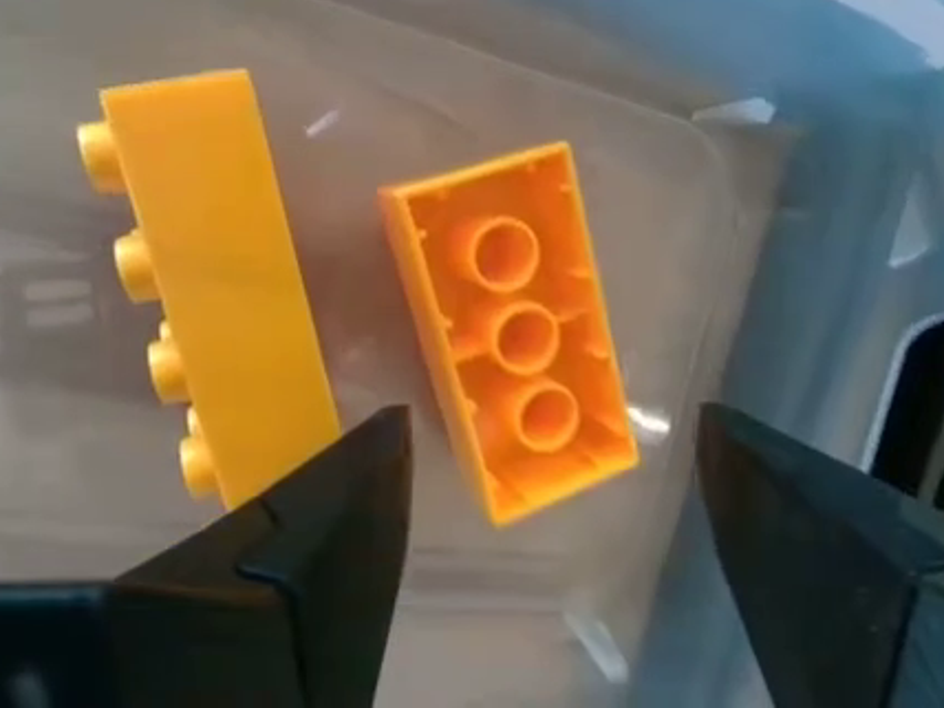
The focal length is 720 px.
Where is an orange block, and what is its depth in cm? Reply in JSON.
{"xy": [486, 223], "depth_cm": 12.1}
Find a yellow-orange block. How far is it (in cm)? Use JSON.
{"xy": [177, 153], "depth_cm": 9.6}
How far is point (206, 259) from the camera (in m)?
0.100
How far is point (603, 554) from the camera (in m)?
0.179
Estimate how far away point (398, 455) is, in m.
0.092
